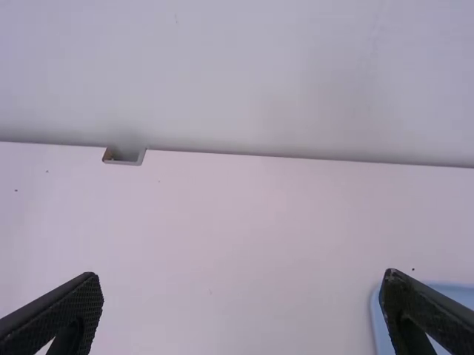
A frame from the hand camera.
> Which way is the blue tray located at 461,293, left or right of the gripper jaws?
Right.
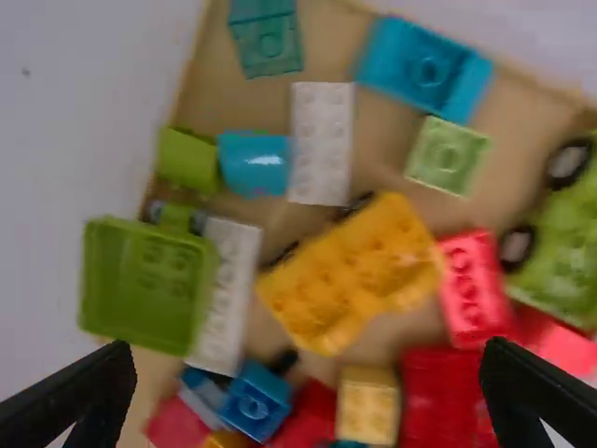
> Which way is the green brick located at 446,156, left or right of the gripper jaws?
Right.
